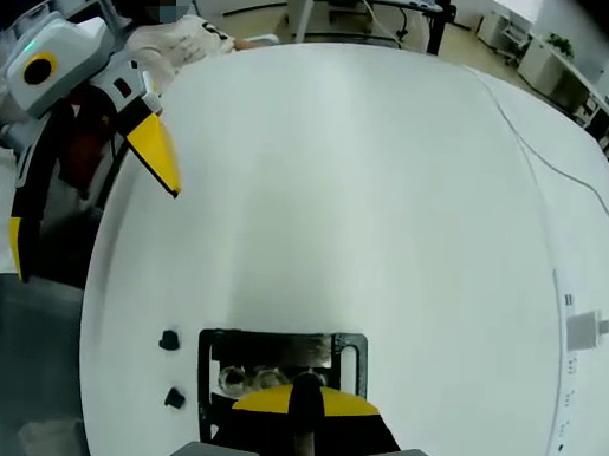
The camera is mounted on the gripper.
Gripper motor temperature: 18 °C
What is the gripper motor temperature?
The gripper motor temperature is 18 °C.
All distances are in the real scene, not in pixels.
What's the length of the vector from point column 97, row 178 to point column 475, row 373? No need to be exact.
Approx. 166 centimeters
distance from point column 289, row 95 to the spot at pixel column 348, row 347? No need to be exact.
Approx. 32 centimeters
What's the distance from my viewpoint to the spot at pixel column 348, row 347? No need to be exact.
Approx. 17 centimeters
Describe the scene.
A large white table fills most of the view, with a black tray and two small dark pieces near its lower edge. A robotic gripper with yellow-tipped black fingers is at the upper left, and another yellow and black gripper part is at the bottom. Behind the table is a room with furniture and a plant.
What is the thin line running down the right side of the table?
It looks like a thin pale cable.
Distance of point column 97, row 178 from camera < 60 centimeters?
No
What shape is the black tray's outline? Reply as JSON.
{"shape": "rectangle"}
